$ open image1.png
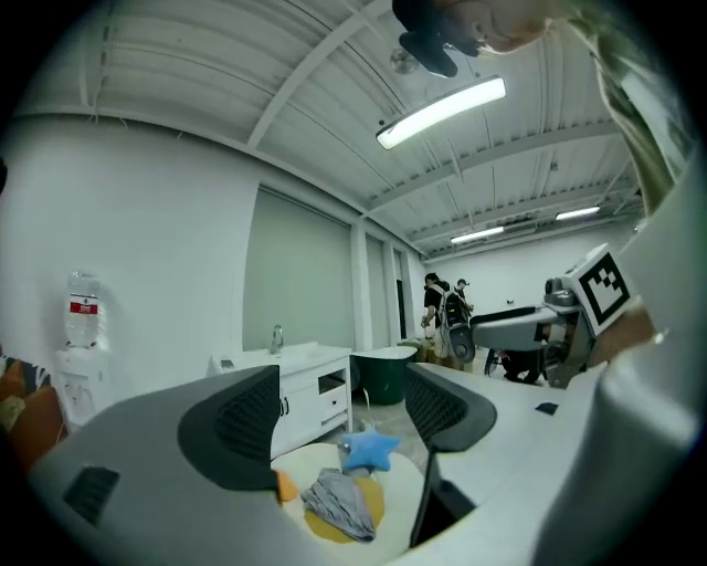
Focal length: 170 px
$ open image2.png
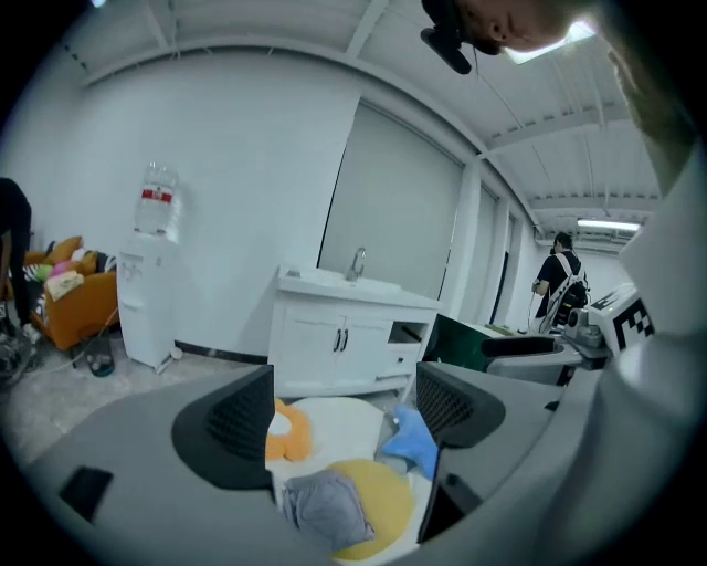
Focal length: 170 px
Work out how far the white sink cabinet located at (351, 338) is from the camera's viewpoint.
83 cm
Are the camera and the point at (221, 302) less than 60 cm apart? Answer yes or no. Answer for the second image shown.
no
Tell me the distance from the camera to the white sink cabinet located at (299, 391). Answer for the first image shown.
97 cm
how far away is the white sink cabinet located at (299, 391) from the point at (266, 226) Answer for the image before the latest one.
156 cm
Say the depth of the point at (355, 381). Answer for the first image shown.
172 cm
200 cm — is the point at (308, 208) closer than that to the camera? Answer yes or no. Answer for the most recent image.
yes
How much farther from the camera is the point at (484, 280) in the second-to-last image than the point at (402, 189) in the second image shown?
242 cm
